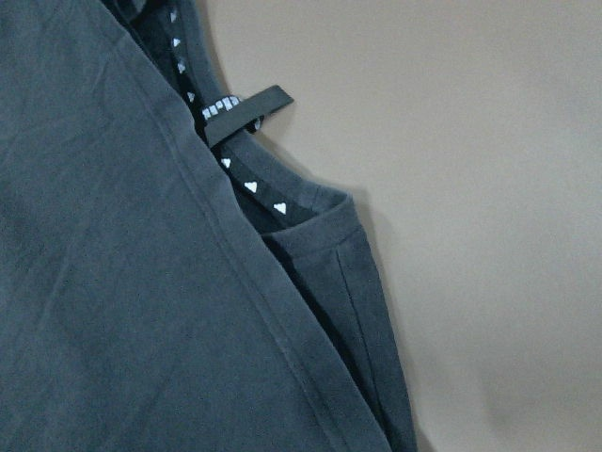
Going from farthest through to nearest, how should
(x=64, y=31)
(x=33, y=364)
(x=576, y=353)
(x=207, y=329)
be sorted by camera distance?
1. (x=64, y=31)
2. (x=33, y=364)
3. (x=207, y=329)
4. (x=576, y=353)

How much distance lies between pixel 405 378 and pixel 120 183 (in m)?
0.178

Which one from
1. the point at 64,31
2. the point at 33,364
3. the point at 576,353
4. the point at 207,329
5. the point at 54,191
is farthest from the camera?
the point at 64,31

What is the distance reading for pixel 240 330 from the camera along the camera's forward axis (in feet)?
0.657

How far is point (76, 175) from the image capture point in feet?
0.823

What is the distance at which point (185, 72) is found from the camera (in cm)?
25.4

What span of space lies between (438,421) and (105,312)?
0.550 feet

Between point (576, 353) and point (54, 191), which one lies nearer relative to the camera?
point (576, 353)

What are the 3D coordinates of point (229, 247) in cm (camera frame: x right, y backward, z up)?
(-3.5, -21.0, -1.1)

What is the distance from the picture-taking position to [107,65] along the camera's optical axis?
26.3 centimetres

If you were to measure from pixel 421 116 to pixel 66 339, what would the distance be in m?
0.214

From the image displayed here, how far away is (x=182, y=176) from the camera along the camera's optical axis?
0.749ft

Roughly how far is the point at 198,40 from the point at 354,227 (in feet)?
0.495

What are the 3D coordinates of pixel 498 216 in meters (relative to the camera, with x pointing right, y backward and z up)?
(0.085, -0.189, 0.004)

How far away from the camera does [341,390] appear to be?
183mm

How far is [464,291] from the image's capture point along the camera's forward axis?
186mm

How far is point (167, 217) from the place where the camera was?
22.6 cm

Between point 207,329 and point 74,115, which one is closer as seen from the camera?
point 207,329

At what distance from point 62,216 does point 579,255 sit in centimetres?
25.9

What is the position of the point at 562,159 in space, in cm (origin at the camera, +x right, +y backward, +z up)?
(11.3, -18.8, 2.8)

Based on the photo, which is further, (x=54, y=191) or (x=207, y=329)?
(x=54, y=191)

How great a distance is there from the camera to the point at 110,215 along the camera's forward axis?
0.779 ft
